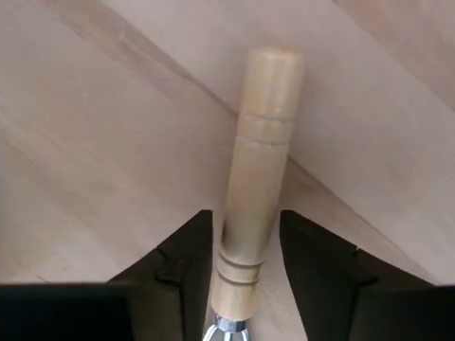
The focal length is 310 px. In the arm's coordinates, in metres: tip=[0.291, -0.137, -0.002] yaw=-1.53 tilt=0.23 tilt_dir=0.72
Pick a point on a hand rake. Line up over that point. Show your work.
Hand rake: pixel (258, 180)
Spot straight below the gripper: (248, 226)
Offset right in the image: about 0.004 m
Offset up in the image: about 0.019 m
Image right, in the arm's axes = (cos(yaw), sin(yaw)) = (cos(-1.53), sin(-1.53)) = (0.041, -0.999)
Image up, in the arm's axes = (-sin(yaw), cos(yaw)) = (0.999, 0.041)
Move = offset right * image right + offset up * image up = 0.004 * (0.041, -0.999) + 0.019 * (0.999, 0.041) = (0.019, -0.003) m
Goal = tip + move = (0.291, -0.137) + (0.019, -0.003) = (0.310, -0.140) m
Distance to move = sqrt(0.019^2 + (-0.003)^2) = 0.019 m
Lined up to begin with (within 0.02 m)? 0.019 < 0.02, so yes
